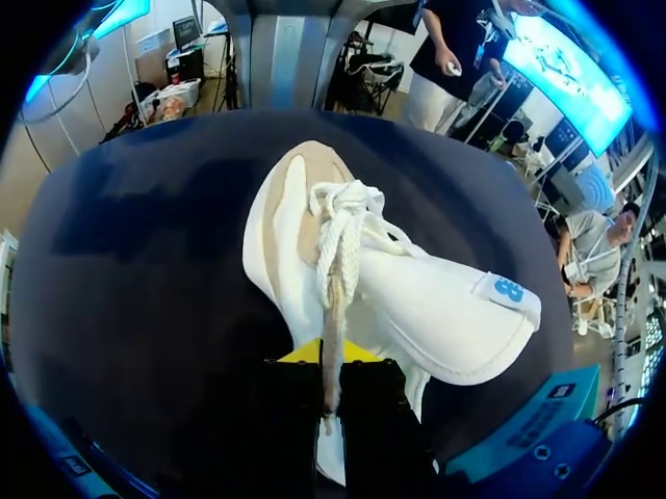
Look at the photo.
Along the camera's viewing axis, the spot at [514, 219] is 39.7cm out.
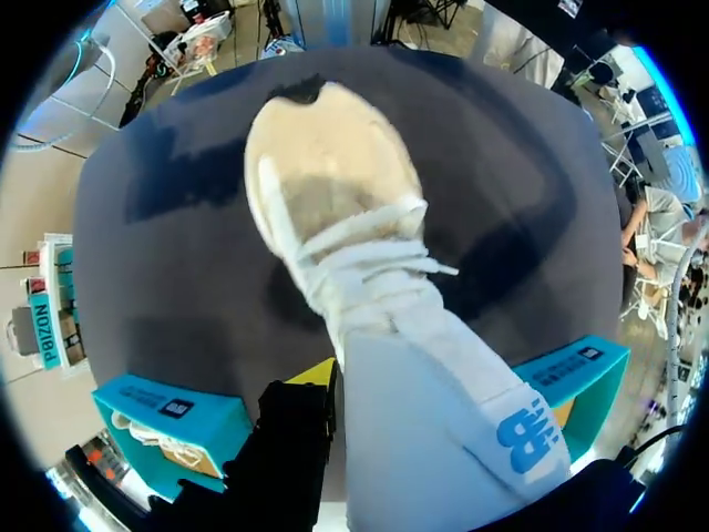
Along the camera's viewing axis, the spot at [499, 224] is 31.6cm out.
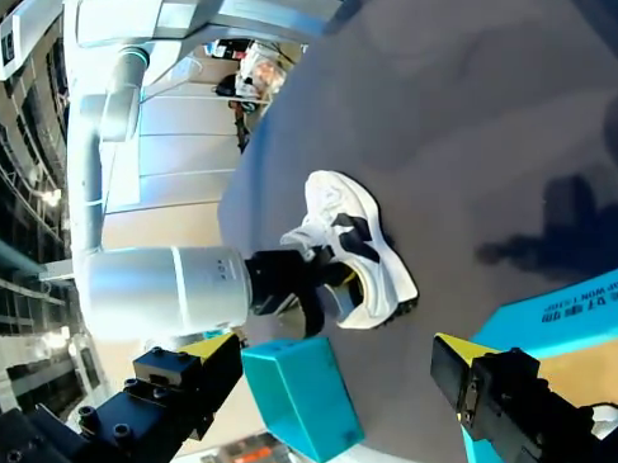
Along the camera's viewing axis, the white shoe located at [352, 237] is 39.3cm out.
